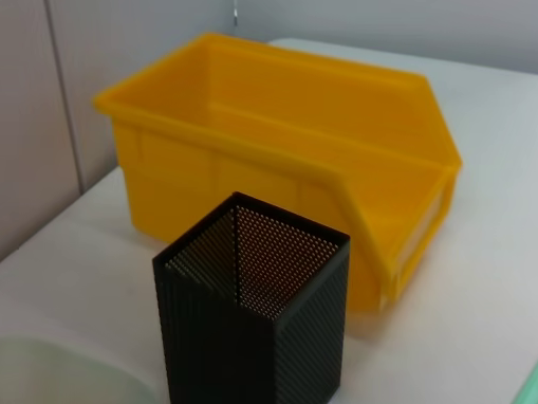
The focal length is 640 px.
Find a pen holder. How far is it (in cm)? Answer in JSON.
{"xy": [254, 334], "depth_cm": 28.4}
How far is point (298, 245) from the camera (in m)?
0.340
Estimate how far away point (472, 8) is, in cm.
74.1
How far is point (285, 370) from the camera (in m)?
0.298
